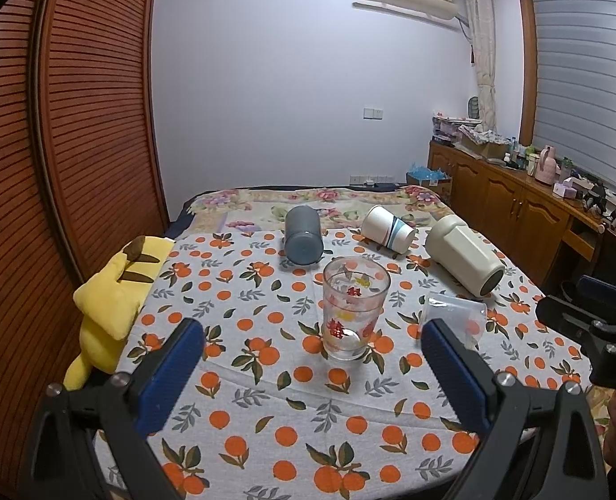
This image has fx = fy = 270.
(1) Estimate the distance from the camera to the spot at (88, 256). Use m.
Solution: ~0.681 m
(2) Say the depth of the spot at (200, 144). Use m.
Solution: ~2.020 m
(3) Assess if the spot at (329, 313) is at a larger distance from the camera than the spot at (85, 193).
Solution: nope
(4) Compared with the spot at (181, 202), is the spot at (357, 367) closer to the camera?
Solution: yep
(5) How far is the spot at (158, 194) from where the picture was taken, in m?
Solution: ~1.320 m
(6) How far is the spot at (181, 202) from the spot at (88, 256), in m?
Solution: ~1.695 m
